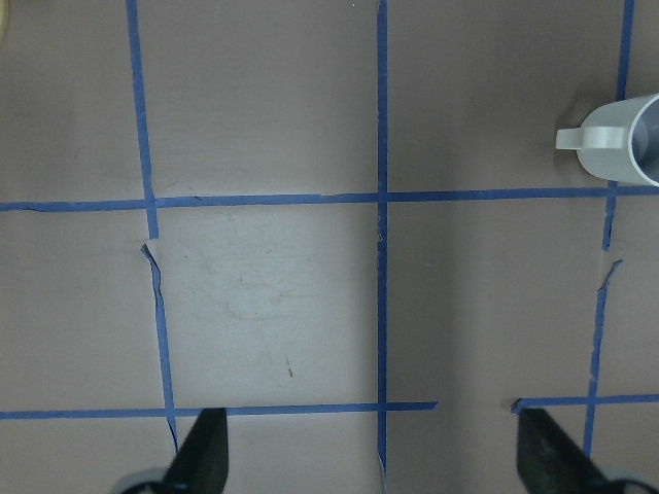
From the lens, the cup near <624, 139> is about 39.9 cm away.
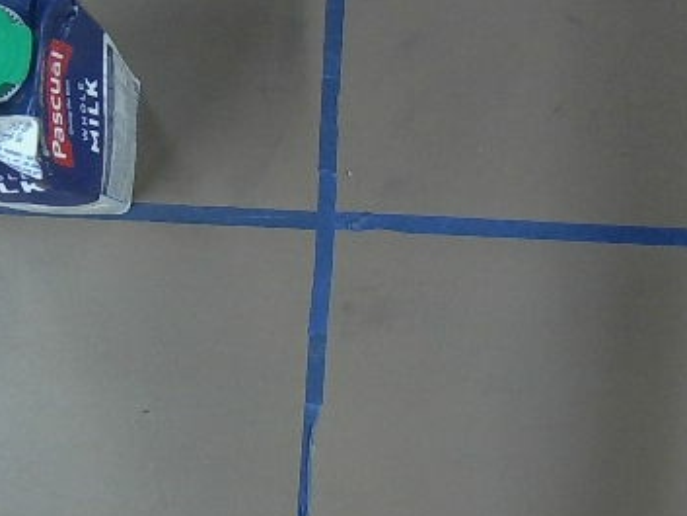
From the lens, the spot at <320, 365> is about 50.6 cm away.
